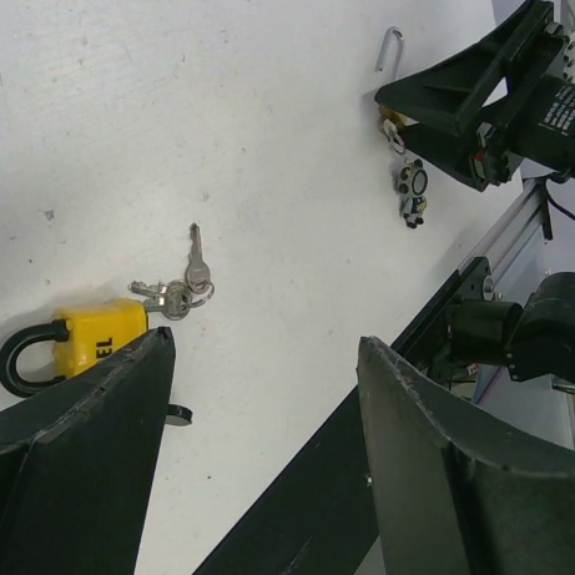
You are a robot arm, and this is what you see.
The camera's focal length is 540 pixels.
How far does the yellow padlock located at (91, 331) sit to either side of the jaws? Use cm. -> left 8.1
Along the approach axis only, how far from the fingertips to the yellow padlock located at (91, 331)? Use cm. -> 5.4
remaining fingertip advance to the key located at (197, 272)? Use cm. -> 12.2
